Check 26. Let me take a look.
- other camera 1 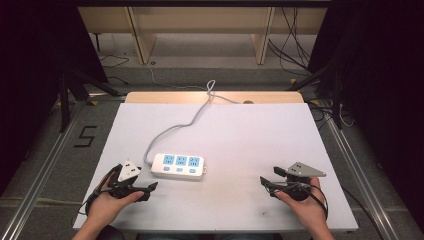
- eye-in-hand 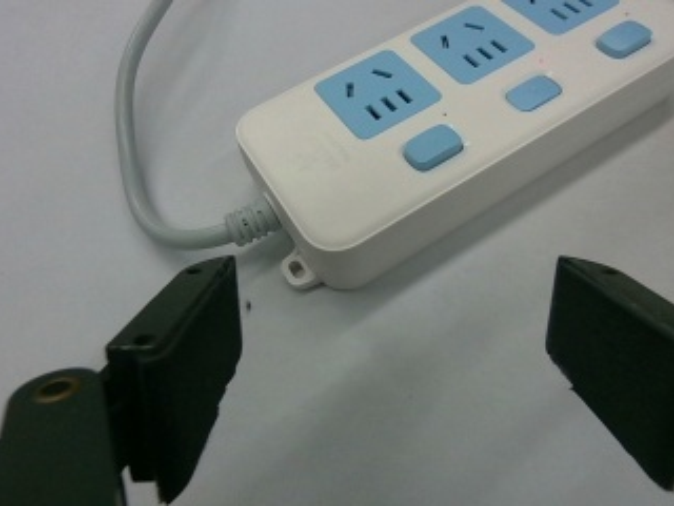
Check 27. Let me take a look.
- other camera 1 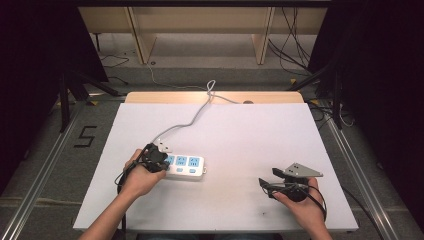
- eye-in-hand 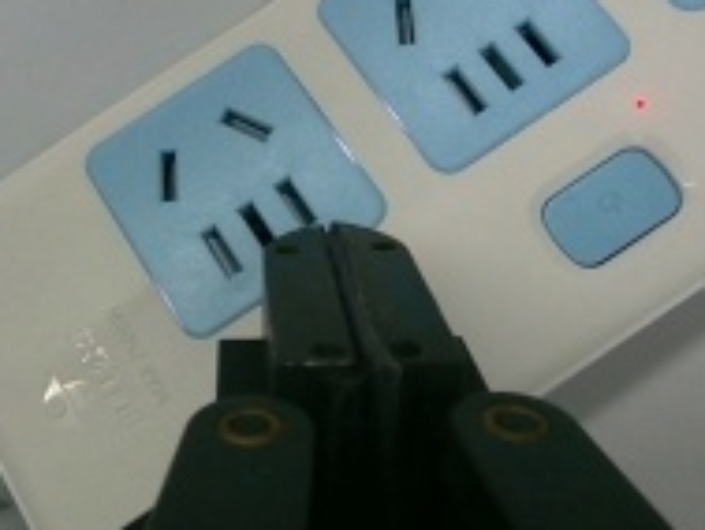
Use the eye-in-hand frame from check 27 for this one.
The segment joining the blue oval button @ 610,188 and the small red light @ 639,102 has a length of 0.5in.
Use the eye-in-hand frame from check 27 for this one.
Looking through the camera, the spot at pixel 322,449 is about 3.1in away.
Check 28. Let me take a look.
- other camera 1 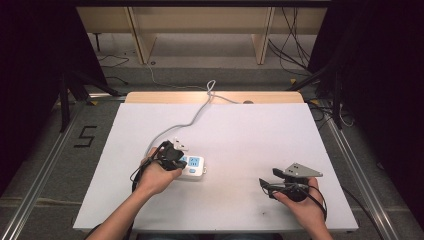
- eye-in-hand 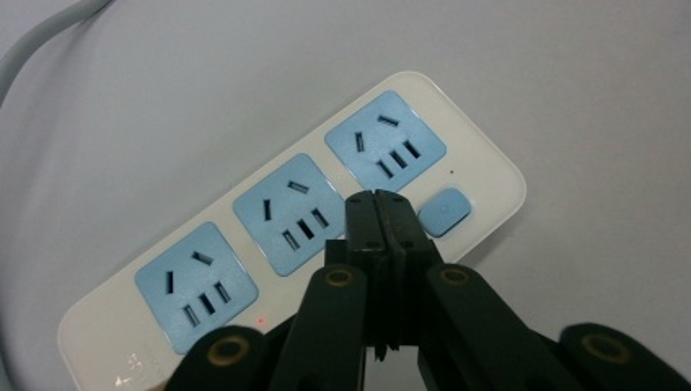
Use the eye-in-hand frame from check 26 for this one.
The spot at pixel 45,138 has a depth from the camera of 8.5in.
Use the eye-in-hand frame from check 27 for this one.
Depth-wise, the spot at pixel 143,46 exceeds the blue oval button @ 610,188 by 1.6in.
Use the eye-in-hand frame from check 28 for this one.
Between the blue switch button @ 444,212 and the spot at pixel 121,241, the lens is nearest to the blue switch button @ 444,212.
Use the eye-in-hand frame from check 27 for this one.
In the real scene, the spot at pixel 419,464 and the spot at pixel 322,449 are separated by 0.4in, point to point.
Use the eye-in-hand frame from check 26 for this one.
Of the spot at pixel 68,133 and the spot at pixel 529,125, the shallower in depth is the spot at pixel 529,125.
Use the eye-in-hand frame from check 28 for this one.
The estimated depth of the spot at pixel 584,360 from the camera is 2.1in.
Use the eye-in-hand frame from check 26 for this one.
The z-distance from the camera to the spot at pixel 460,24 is 6.8in.
